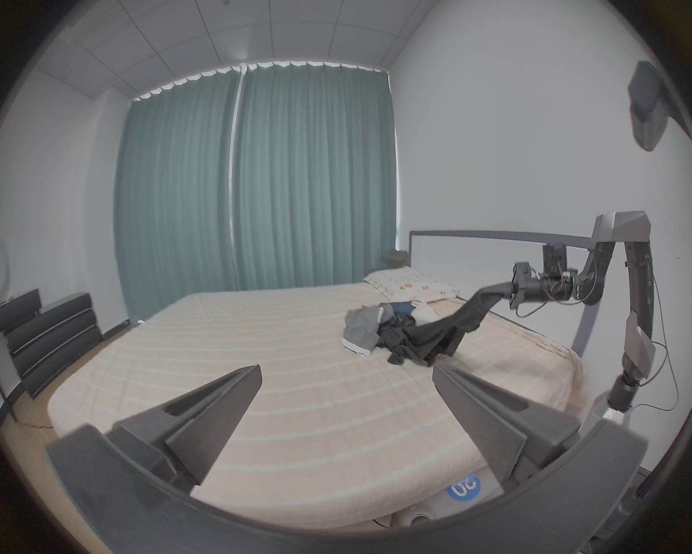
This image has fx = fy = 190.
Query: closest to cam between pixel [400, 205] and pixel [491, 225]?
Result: pixel [491, 225]
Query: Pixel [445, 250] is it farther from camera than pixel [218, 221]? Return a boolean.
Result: false
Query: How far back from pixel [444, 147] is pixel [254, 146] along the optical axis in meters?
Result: 0.40 m
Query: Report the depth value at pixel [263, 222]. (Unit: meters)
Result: 1.68 m
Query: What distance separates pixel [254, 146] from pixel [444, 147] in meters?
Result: 1.68 m
